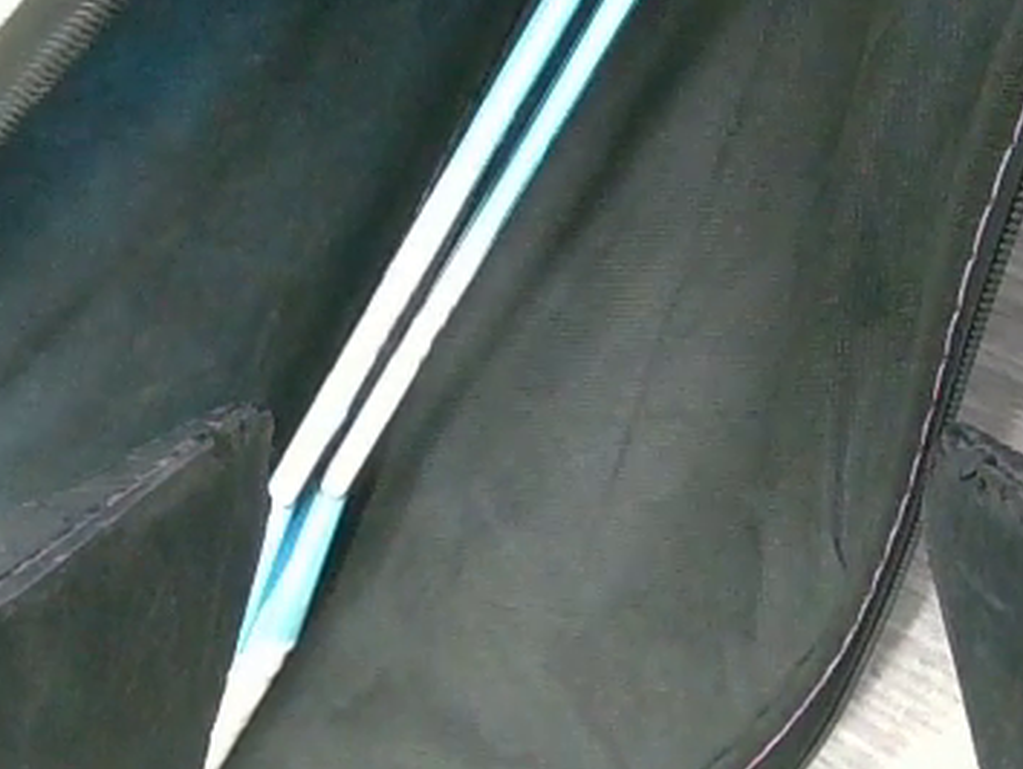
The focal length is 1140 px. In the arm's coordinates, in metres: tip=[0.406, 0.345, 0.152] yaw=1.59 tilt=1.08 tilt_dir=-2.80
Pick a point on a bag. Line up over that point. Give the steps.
Bag: pixel (622, 550)
Going straight down, the gripper lands at: (882, 440)
Gap right in the image ≈ -0.070 m
Gap up in the image ≈ -0.029 m
Image right, in the arm's axes = (cos(yaw), sin(yaw)) = (cos(1.59), sin(1.59)) = (-0.019, 1.000)
Image up, in the arm's axes = (-sin(yaw), cos(yaw)) = (-1.000, -0.019)
Move = gap right × image right + gap up × image up = -0.070 × (-0.019, 1.000) + (-0.029) × (-1.000, -0.019) = (0.030, -0.069) m
New position = tip + move = (0.406, 0.345) + (0.030, -0.069) = (0.436, 0.276) m
Length of the move = √(0.030² + (-0.069)²) = 0.075 m
Lined up before moving (within 0.02 m)? 0.075 ≥ 0.02, so no
